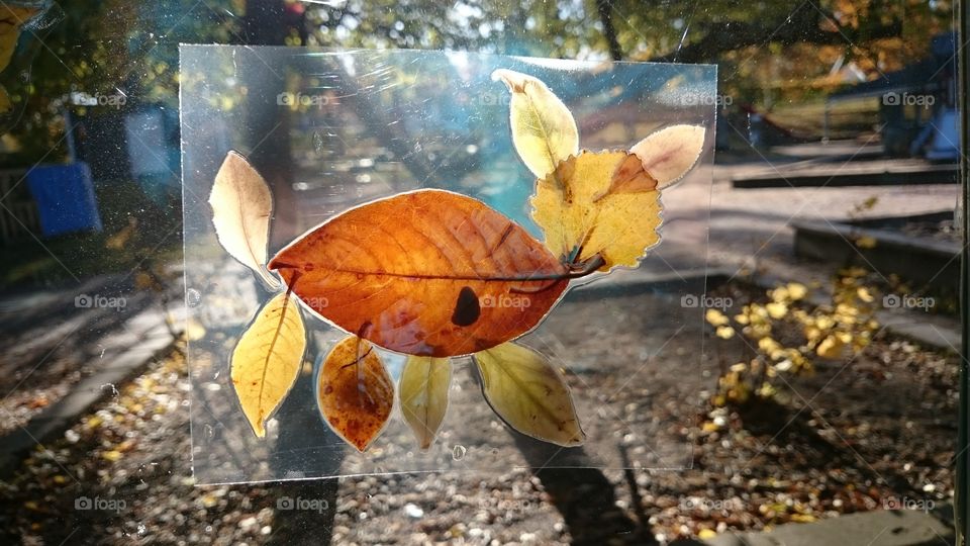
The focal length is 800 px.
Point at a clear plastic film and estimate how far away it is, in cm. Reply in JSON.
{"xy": [464, 155], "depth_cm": 26.1}
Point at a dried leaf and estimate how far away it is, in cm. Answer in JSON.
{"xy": [424, 273], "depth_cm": 26.1}
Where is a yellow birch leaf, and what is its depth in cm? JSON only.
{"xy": [268, 360], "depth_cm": 26.5}
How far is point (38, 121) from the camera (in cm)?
25.5
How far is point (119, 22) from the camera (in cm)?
25.1
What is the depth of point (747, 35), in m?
0.268
